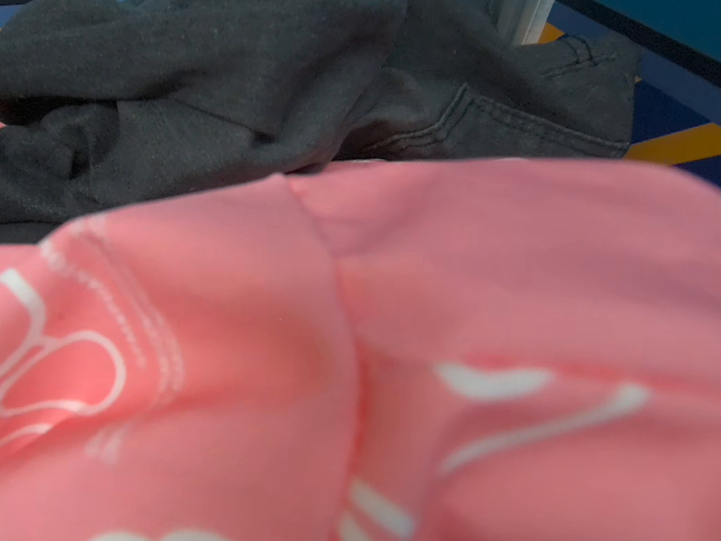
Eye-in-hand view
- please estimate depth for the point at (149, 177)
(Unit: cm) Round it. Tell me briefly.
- I'd estimate 16 centimetres.
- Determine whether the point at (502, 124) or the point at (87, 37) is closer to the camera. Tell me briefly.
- The point at (87, 37) is in front.
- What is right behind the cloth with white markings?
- A dark grey garment lies right behind it.
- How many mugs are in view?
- None
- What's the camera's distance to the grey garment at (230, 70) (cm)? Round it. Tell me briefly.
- That's 15 centimetres.
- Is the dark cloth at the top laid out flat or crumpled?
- Crumpled
